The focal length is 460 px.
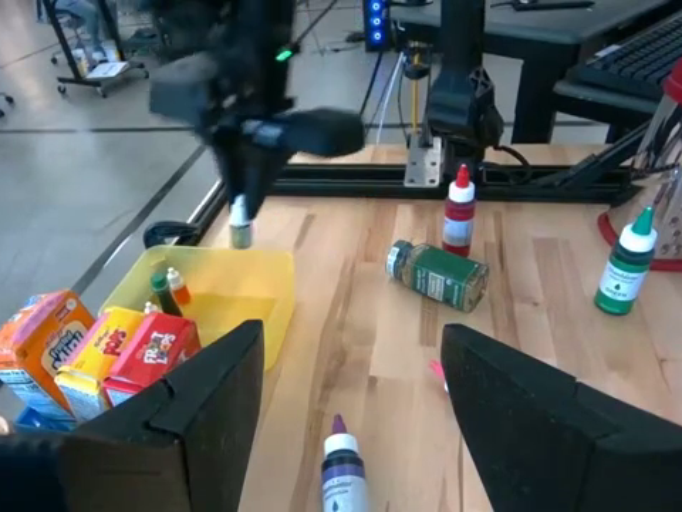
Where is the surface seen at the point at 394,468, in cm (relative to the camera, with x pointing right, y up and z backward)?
(4.6, -18.8, -40.8)

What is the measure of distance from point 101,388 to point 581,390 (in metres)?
0.337

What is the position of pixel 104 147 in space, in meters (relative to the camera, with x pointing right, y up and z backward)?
(-1.725, 0.792, -3.234)

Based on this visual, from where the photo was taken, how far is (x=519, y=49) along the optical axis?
817 mm

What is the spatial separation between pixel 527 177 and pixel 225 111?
516 millimetres

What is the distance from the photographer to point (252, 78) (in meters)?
0.330

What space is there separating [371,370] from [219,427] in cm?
43.6

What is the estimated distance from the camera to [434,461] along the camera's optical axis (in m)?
0.411

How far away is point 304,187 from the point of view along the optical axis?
0.776 meters

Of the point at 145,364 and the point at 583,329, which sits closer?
the point at 145,364

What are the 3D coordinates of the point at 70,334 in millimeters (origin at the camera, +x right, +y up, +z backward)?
(-240, -70, -391)

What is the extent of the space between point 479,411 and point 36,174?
3599mm

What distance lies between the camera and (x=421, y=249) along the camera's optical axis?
552 millimetres

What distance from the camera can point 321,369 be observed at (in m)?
0.500

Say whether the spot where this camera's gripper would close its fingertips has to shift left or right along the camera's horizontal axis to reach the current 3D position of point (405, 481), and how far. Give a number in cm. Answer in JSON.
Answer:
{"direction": "right", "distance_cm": 5.2}

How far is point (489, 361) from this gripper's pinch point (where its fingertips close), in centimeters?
3.4

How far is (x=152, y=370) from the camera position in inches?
12.98

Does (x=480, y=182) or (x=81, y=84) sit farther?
(x=81, y=84)

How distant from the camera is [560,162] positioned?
751 mm

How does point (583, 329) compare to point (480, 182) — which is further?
point (480, 182)

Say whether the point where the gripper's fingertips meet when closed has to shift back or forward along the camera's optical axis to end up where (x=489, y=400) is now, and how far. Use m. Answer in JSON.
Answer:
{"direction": "back", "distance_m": 0.025}

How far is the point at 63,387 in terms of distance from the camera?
333 mm

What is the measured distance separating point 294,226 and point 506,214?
1.049 feet

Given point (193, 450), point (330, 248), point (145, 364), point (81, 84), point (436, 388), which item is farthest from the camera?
point (81, 84)

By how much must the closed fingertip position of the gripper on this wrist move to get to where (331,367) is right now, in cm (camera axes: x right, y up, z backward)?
(-1.4, -10.1, -38.9)

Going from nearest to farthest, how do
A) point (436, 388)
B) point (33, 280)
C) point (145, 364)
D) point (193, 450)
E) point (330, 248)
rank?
1. point (193, 450)
2. point (145, 364)
3. point (436, 388)
4. point (330, 248)
5. point (33, 280)

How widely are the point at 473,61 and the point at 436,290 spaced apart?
0.894 ft
